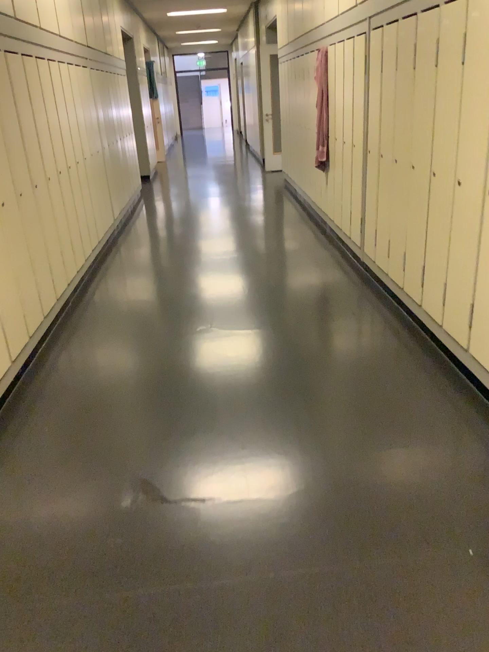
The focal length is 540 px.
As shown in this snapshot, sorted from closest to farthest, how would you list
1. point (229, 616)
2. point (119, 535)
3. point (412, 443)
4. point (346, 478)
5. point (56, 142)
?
point (229, 616)
point (119, 535)
point (346, 478)
point (412, 443)
point (56, 142)

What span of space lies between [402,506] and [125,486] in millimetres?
1089

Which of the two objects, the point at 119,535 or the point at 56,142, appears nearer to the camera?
the point at 119,535

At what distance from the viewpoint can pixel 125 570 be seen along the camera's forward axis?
1805 mm

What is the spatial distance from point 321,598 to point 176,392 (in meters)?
1.42

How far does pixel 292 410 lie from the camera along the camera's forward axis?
2641mm

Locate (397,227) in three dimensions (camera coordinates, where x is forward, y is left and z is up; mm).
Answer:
(3529, -1002, 600)

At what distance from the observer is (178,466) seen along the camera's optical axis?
2299 millimetres

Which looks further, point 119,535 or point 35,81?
point 35,81

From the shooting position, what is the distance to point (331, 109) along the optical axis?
4965mm

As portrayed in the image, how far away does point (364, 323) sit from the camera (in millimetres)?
3492

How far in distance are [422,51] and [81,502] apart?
2754 mm

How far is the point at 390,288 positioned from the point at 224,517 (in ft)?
7.90

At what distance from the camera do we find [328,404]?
105 inches

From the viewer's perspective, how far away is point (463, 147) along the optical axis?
2502 millimetres

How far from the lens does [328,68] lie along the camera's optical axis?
4.97 meters

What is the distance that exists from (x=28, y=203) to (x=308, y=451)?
2.25 meters

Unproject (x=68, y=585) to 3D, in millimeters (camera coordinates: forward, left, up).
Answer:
(1760, 567, -867)

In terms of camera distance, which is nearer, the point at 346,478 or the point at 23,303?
the point at 346,478

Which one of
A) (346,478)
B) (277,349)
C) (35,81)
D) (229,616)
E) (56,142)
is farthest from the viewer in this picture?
(56,142)

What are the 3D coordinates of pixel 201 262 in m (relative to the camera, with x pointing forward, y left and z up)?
(4.95, 0.39, 0.52)

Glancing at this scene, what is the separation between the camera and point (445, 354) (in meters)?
3.03

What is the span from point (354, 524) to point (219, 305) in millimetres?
2248
